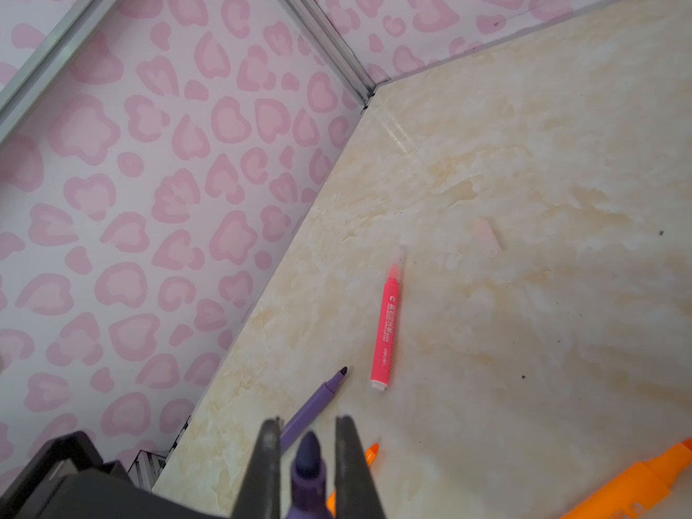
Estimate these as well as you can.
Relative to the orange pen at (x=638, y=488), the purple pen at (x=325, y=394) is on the left in the image.
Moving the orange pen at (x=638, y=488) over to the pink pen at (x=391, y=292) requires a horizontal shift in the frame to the left.
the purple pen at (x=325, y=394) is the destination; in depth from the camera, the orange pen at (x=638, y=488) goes farther
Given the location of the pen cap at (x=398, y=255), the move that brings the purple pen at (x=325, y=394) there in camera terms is 8 cm right, 13 cm up and 4 cm forward.
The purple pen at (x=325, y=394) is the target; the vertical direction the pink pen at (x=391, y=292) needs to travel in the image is down.
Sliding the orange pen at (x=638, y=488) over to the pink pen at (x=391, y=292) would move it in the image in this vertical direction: up.
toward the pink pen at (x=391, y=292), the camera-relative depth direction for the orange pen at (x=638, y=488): farther
